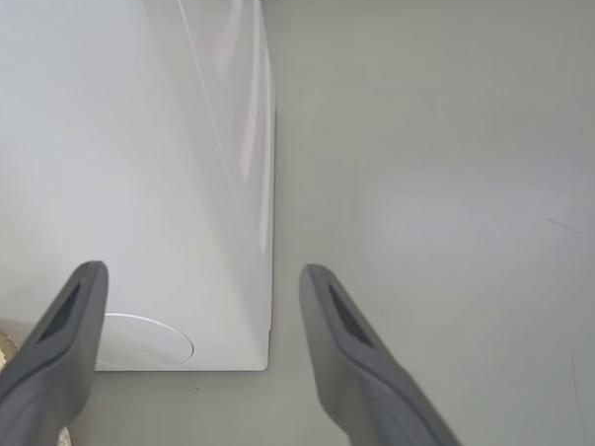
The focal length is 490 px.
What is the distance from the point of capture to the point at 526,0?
739 millimetres

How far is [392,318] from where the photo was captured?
433 mm

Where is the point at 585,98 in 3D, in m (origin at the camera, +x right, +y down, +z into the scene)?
(0.309, -0.136, 0.585)

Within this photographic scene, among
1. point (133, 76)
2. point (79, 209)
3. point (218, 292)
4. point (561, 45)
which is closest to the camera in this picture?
point (133, 76)

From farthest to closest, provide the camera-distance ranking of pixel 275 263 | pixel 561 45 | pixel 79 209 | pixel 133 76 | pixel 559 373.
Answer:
1. pixel 561 45
2. pixel 275 263
3. pixel 559 373
4. pixel 79 209
5. pixel 133 76

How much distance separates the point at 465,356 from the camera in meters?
0.406

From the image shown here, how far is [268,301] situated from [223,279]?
0.126 meters

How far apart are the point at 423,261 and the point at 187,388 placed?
23.7 cm

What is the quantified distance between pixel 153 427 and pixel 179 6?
0.330 metres

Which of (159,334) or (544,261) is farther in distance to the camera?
(544,261)

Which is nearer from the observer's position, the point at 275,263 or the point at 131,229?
the point at 131,229

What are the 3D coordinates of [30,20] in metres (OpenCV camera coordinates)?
(-0.099, -0.077, 0.163)

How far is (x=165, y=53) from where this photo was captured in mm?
185

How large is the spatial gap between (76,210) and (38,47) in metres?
0.097

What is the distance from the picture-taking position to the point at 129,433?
38.7cm

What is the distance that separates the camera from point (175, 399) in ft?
1.321

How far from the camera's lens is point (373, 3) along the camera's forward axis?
79.7cm

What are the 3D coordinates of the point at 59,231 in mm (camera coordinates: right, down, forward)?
(-133, 6, 255)

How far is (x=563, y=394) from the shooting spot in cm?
38.2

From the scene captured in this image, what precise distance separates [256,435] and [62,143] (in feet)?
0.902

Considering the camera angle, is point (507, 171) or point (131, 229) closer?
point (131, 229)

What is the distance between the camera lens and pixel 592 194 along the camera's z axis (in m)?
0.496

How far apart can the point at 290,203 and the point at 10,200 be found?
33.1cm
